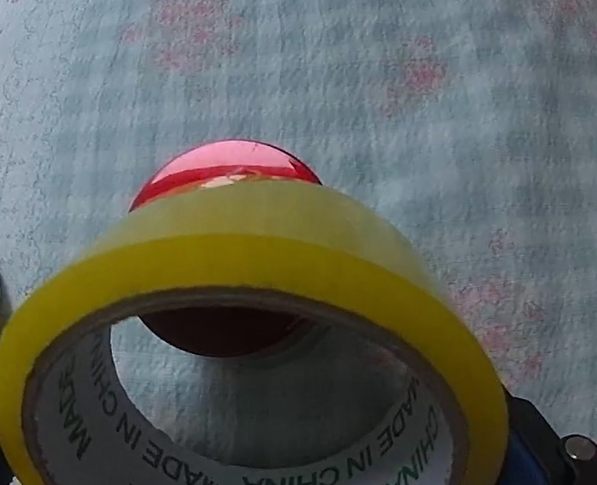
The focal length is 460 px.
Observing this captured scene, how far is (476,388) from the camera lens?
0.223ft

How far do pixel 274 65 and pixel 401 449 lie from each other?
135mm

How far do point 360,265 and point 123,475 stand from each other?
83 millimetres

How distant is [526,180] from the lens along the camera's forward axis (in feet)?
0.452

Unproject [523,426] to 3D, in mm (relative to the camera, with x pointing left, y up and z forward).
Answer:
(-46, -37, 80)

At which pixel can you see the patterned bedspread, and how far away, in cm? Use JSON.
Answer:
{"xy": [394, 7], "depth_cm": 16.4}

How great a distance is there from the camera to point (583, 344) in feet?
0.401

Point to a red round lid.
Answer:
(225,176)

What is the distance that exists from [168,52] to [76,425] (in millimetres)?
144

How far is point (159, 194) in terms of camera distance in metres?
0.110

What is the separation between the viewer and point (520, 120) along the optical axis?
14.4 cm

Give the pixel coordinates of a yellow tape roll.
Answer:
(244,367)

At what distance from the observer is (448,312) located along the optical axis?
0.212 ft

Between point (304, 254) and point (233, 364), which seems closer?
point (304, 254)

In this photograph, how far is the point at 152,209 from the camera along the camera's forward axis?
0.077m

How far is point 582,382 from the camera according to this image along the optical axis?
11.9 cm

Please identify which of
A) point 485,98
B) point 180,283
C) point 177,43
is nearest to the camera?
point 180,283

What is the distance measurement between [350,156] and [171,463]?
0.109 meters

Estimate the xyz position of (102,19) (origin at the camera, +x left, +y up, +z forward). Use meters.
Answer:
(0.089, 0.104, 0.181)

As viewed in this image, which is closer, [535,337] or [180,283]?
[180,283]
